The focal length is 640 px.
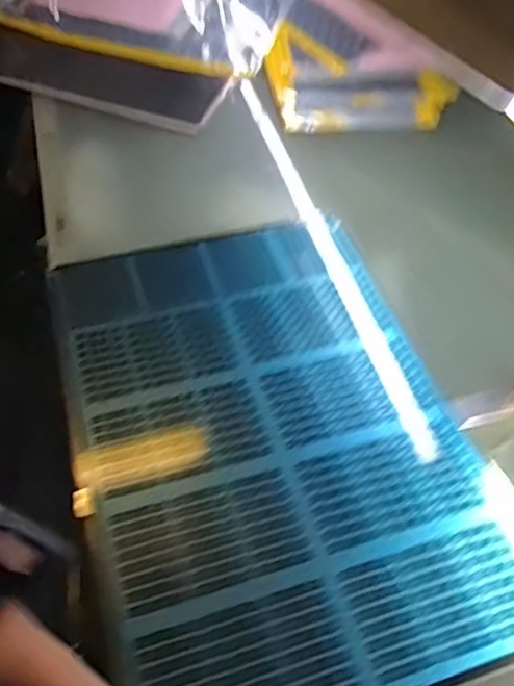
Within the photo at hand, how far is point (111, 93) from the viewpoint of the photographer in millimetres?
1173

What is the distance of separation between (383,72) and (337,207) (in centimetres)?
26.5

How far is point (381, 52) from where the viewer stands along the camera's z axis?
1.15 meters

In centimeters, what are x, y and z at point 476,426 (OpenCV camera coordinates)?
(23.7, 8.9, 71.0)

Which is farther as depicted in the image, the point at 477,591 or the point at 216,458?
the point at 216,458

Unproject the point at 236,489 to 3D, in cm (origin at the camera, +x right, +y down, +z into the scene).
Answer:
(-2.0, 14.4, 64.3)

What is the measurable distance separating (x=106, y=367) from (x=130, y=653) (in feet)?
0.96

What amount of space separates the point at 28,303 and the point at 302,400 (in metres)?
0.76

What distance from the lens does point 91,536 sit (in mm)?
607

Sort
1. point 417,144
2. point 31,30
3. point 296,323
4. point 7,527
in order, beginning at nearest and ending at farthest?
point 7,527
point 296,323
point 417,144
point 31,30

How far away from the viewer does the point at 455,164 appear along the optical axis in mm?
1033

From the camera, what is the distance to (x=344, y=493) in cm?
64.5

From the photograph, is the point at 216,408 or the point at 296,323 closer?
the point at 216,408

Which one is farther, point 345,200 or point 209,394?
point 345,200

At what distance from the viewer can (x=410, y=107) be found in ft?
3.51

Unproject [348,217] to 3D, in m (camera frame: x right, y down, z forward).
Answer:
(0.156, -0.217, 1.096)

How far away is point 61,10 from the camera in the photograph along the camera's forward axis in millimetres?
1222

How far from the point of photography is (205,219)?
44.01 inches

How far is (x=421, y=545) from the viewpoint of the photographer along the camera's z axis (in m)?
0.62

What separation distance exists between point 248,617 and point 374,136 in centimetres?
77.4

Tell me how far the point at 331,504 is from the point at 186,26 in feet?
3.07

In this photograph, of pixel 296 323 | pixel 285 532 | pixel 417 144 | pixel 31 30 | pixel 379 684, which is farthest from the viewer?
pixel 31 30

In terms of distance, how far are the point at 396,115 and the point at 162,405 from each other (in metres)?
0.67
